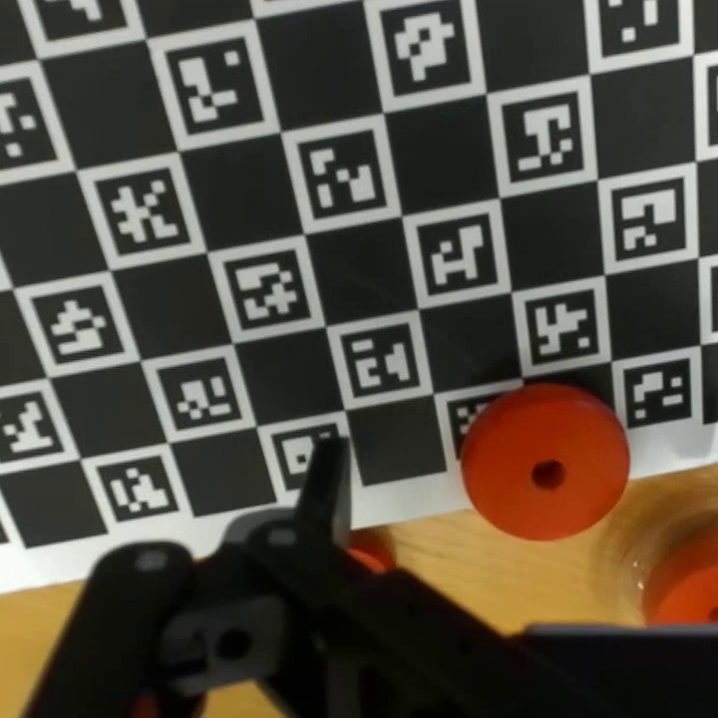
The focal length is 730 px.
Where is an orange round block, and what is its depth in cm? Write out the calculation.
Pixel: (547, 450)
Edge pixels: (468, 493), (623, 431)
Apparent size = √((623 − 468)² + (493 − 431)²) = 167 px
Physical size ≈ 3.6 cm
Depth = focal length × physical size / apparent size = 730 × 3.6 / 167 = 15.7 cm
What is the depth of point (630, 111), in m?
0.142
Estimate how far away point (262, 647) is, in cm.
11.5
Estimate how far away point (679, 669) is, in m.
0.089
